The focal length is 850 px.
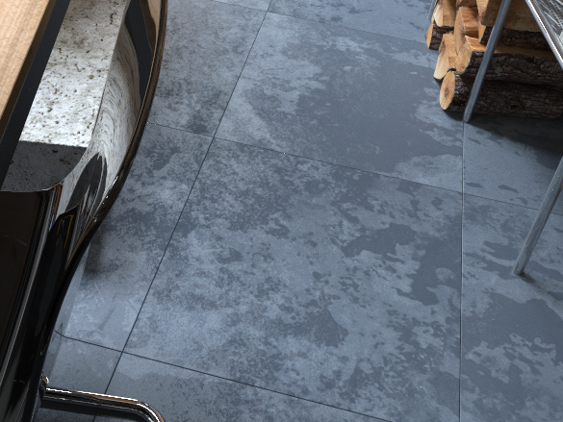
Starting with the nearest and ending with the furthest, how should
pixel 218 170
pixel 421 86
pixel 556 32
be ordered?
1. pixel 556 32
2. pixel 218 170
3. pixel 421 86

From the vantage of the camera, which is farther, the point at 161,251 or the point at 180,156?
the point at 180,156

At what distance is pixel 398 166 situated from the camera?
2.08 m

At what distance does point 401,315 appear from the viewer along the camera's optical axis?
170 centimetres

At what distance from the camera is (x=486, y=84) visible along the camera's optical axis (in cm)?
227

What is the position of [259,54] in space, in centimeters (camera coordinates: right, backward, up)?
(-6, -239, 44)

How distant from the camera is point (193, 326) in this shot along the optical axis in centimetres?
159

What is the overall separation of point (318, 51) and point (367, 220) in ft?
2.40

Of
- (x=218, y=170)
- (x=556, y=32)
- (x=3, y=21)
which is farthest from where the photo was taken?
(x=218, y=170)

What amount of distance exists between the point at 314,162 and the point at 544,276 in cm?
57

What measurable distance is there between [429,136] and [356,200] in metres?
0.36

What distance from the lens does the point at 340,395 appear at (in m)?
1.52

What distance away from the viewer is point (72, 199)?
1.07 metres

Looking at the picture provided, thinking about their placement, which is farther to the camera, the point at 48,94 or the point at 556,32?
the point at 556,32

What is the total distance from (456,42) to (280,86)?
1.59ft

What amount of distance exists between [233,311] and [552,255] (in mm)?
739

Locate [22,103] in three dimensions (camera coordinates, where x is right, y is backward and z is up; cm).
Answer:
(-28, -89, 12)

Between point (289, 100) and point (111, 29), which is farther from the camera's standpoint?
point (289, 100)

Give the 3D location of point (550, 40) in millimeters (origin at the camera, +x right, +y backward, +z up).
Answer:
(541, -1770, 346)

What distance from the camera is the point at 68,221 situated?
3.44 ft

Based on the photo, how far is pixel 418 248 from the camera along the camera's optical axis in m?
1.86

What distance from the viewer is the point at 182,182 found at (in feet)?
6.26

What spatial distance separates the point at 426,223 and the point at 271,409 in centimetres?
64
